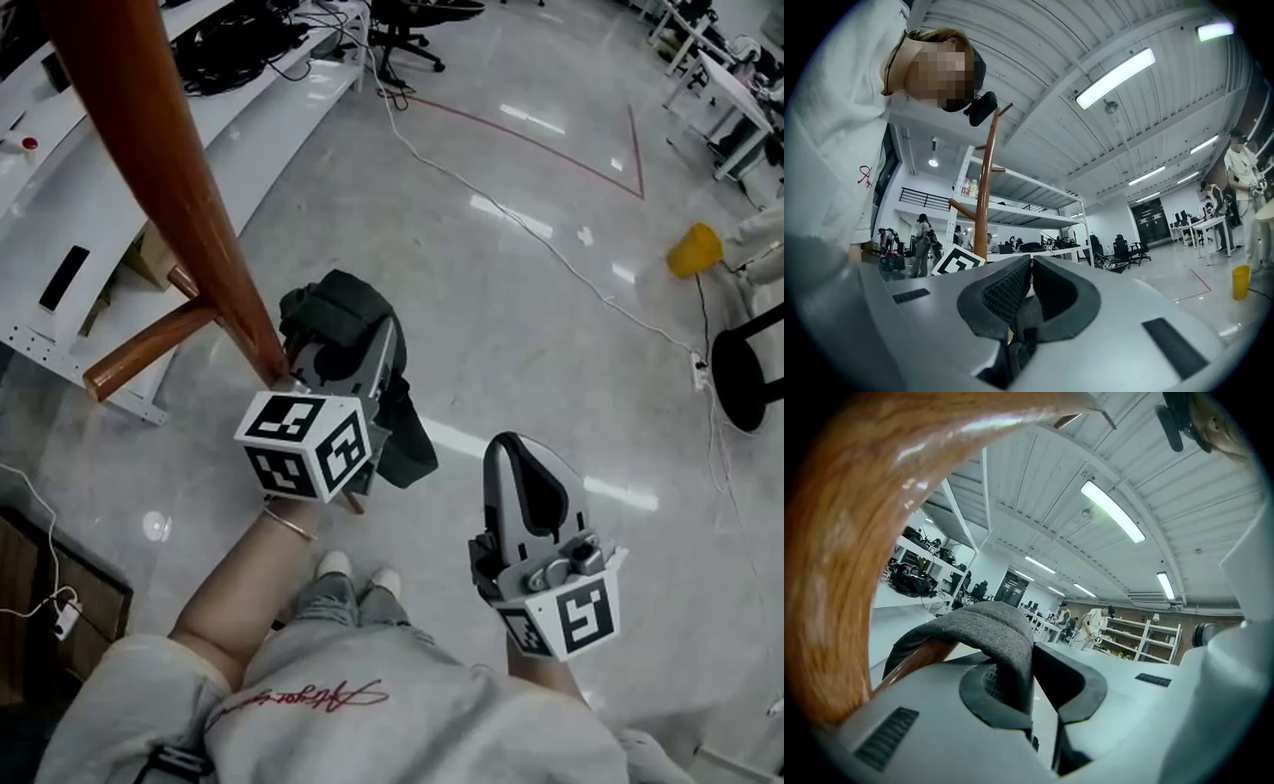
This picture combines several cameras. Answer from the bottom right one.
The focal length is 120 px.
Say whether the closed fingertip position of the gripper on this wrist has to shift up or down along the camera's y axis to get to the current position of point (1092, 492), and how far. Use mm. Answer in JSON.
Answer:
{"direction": "up", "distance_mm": 1197}

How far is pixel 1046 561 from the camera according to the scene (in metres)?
4.38

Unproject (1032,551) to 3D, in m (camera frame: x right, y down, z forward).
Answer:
(0.143, -1.275, 4.104)

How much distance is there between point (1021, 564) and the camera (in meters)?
4.88

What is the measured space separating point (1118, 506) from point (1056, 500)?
1110mm

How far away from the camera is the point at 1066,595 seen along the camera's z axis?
502.9cm

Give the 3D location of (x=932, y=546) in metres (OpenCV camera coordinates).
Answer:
(-0.797, -0.331, 0.776)

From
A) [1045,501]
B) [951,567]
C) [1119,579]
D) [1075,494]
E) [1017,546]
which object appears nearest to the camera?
[951,567]

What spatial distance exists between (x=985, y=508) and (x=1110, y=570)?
11.322 ft

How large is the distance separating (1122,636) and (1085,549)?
11.209ft

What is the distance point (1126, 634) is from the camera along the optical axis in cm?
305.7

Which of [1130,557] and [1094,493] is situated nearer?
[1094,493]

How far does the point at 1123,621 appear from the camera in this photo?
3358 millimetres

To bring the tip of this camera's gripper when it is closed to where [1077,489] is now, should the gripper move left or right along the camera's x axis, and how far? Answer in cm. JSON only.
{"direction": "right", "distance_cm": 75.2}

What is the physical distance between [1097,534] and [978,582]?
189.88 inches

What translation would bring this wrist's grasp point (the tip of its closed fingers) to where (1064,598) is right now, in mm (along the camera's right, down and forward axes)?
(1678, 534, 5139)

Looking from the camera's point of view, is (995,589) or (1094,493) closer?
(1094,493)

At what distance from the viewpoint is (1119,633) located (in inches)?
133.07

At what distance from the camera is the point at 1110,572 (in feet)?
9.90

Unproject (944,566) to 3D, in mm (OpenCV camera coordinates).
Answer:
(-861, -209, 1025)

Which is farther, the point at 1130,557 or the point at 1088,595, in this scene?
the point at 1088,595

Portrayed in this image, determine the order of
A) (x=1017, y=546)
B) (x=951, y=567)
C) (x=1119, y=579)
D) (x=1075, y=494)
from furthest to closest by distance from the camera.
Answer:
(x=1017, y=546) → (x=1119, y=579) → (x=1075, y=494) → (x=951, y=567)

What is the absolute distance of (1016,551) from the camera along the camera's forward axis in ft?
14.53

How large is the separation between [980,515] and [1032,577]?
365.2cm

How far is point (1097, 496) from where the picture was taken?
1.07 metres

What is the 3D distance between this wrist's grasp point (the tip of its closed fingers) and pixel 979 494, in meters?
1.50

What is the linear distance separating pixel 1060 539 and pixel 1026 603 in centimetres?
312.1
